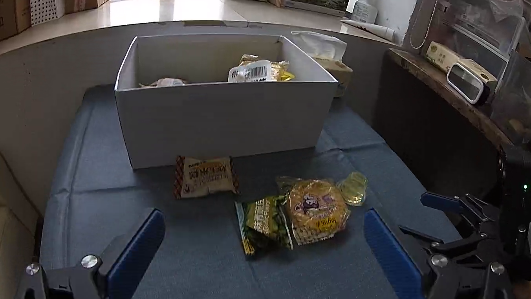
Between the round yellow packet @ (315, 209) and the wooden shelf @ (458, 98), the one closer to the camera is the round yellow packet.
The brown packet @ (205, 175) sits 28.5 cm from the camera.
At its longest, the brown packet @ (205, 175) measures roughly 7.5 cm.
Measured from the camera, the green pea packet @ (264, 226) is 23.8 cm away.
